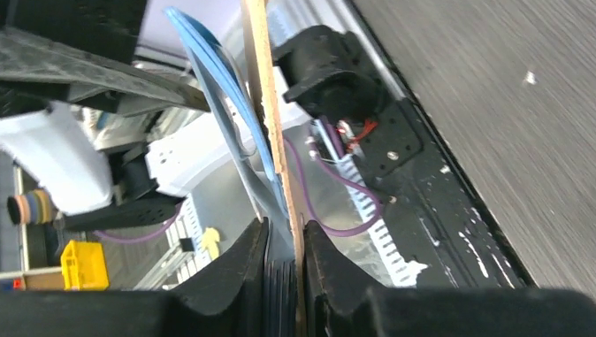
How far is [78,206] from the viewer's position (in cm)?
39.8

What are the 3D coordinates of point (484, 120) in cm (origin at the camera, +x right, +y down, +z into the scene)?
(19.3, -4.9, 39.9)

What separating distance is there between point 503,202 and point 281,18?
1.420 feet

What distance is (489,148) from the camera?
0.393 meters

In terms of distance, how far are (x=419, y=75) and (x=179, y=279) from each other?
0.612 metres

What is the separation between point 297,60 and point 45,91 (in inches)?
10.46

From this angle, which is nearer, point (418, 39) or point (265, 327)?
point (265, 327)

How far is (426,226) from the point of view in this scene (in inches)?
16.97

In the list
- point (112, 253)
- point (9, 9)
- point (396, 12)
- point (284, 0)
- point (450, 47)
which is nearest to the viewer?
point (9, 9)

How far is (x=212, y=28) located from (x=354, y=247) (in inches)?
18.19

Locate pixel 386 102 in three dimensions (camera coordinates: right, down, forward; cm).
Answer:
(10.7, -8.0, 46.5)

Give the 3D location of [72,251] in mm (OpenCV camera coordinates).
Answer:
(-1803, 666, 2997)

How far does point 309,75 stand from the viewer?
1.254ft

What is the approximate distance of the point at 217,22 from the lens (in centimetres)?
68.6

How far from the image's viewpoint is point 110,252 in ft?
9.922

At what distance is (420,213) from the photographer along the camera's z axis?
43.7 cm

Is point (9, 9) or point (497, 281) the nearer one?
point (9, 9)

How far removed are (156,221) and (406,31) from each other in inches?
15.41

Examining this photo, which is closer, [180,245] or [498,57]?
[498,57]

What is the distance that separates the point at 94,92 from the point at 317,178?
406 millimetres

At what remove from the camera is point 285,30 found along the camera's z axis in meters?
0.612

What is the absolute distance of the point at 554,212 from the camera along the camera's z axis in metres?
0.350

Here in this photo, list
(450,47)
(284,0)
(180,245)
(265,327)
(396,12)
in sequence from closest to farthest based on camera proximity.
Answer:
(265,327)
(450,47)
(396,12)
(284,0)
(180,245)
